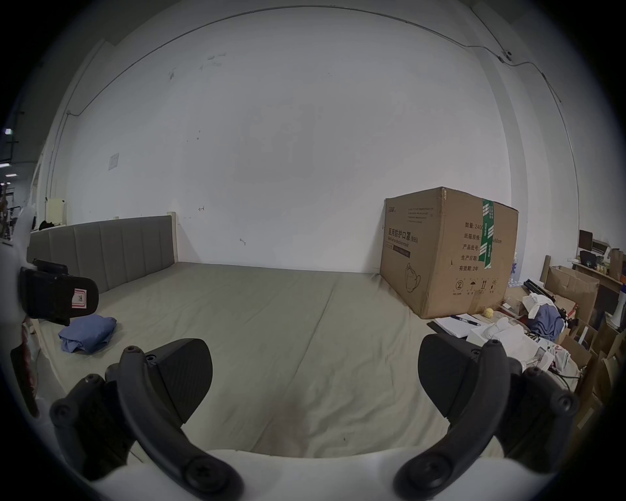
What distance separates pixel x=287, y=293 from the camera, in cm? around 80.7 centimetres
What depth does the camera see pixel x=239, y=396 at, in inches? around 10.8 inches
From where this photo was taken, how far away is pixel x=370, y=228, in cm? around 116.4 centimetres
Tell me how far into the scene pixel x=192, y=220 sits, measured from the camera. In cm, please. around 117.3 centimetres
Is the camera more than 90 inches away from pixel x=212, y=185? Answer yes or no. no
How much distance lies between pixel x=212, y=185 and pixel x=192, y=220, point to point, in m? around 0.296 metres
